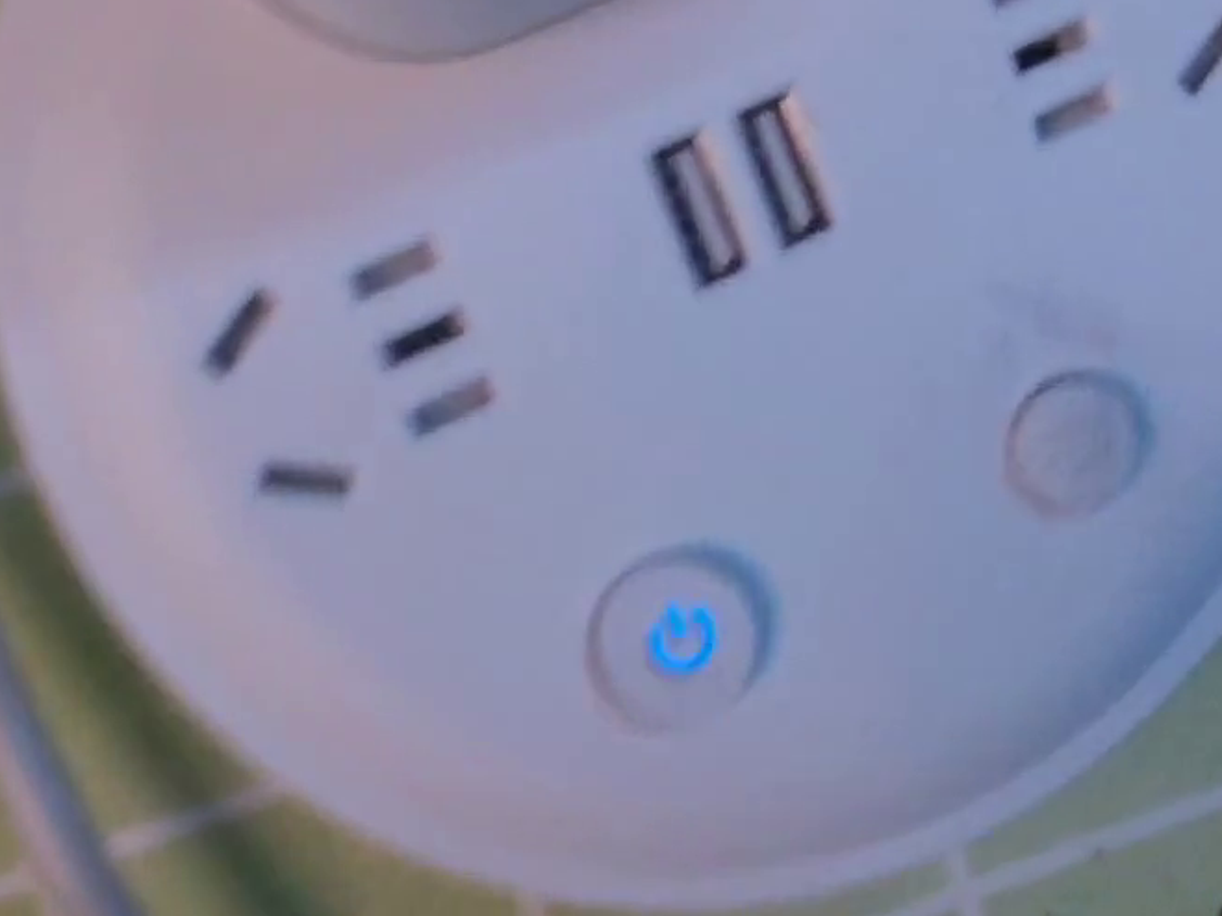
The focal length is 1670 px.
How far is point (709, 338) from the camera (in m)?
0.163
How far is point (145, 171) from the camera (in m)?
0.152
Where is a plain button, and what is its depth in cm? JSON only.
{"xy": [1078, 442], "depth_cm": 17.1}
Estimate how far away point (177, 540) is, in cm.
16.0
